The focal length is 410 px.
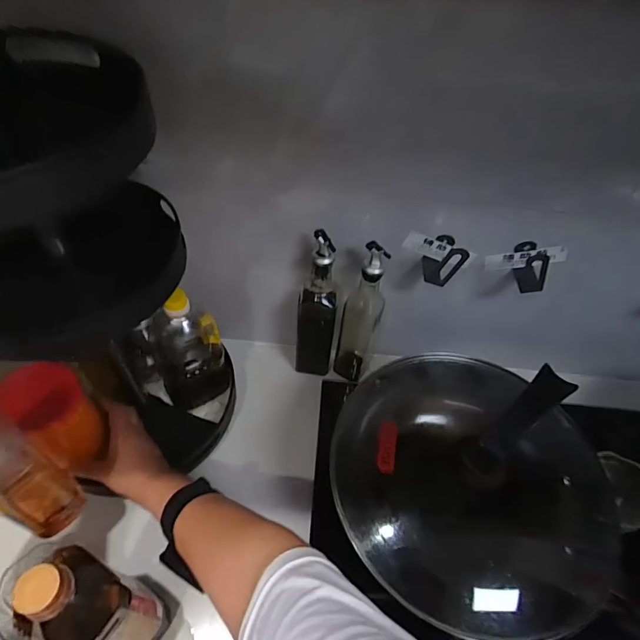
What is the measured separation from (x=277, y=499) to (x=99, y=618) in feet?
0.989

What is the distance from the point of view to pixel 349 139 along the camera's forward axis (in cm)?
67.7

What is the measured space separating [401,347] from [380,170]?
1.123 ft

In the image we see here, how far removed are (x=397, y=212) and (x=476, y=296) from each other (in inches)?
7.85

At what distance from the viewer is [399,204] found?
595mm

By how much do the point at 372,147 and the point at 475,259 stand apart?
0.235 meters

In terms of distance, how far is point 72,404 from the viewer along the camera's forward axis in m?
0.484

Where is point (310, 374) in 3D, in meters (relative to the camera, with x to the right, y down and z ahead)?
(-0.016, 0.097, 0.736)

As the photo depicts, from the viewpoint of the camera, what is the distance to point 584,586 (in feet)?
1.623

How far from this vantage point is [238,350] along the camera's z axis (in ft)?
2.556

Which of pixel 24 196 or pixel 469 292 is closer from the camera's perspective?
pixel 24 196

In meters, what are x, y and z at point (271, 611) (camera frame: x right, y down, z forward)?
(-0.035, 0.208, 0.295)

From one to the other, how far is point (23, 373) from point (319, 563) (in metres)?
0.411

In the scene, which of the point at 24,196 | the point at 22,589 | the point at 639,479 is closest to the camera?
the point at 24,196

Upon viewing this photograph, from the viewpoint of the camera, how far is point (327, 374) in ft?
2.513

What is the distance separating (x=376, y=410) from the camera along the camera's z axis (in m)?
0.544

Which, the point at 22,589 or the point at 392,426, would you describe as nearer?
the point at 22,589

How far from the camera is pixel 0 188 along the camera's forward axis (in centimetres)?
26.2

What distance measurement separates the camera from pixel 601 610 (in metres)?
0.509

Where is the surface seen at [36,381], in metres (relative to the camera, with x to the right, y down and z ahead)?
(-0.330, 0.072, 0.483)

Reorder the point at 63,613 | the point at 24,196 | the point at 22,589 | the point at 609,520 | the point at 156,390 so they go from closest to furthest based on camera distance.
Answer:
the point at 24,196, the point at 22,589, the point at 63,613, the point at 609,520, the point at 156,390

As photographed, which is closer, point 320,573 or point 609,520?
point 320,573

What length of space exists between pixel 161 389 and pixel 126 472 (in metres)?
0.201
